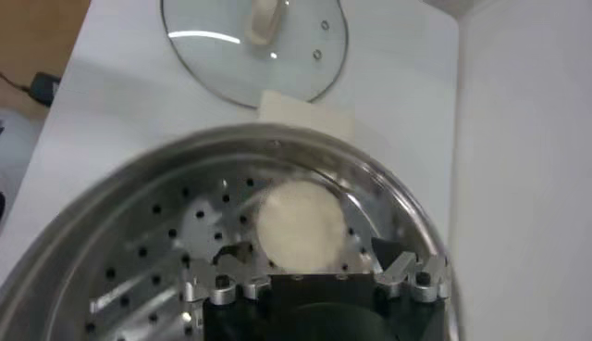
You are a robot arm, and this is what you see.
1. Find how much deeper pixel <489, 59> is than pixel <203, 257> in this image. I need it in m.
About 0.283 metres.
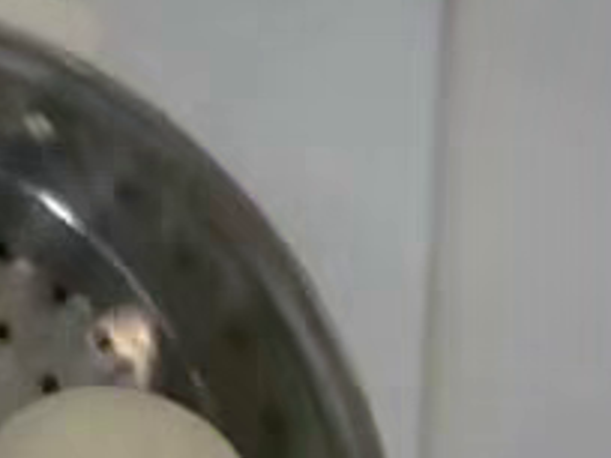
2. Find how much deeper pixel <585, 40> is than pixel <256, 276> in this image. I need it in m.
About 0.309 metres.
